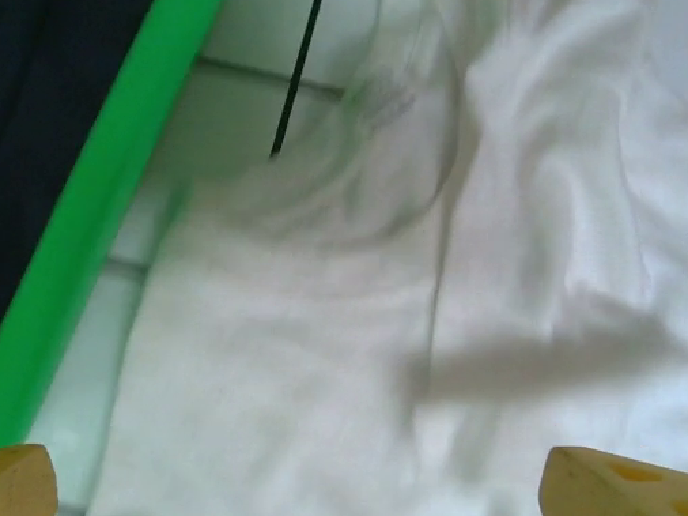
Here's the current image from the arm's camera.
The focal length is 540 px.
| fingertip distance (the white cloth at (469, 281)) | 15.4 cm. |
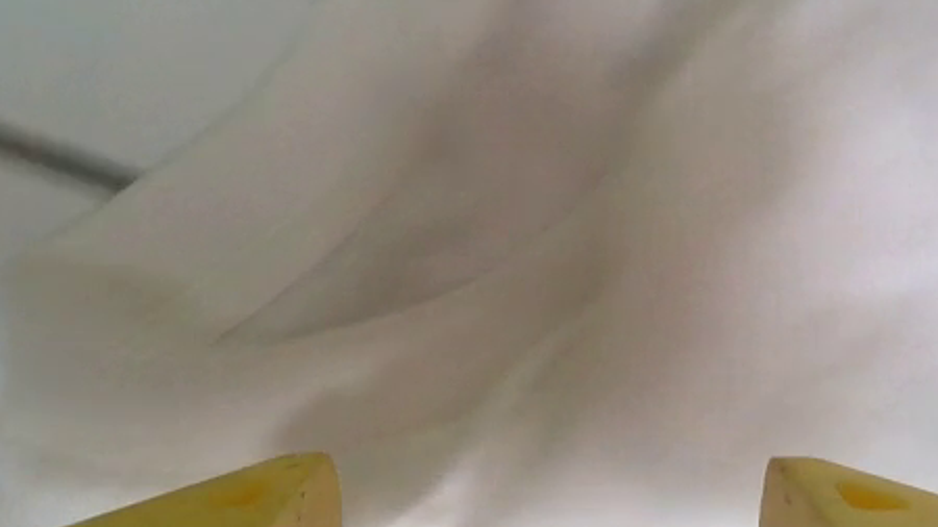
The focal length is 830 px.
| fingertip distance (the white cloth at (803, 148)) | 8.0 cm. |
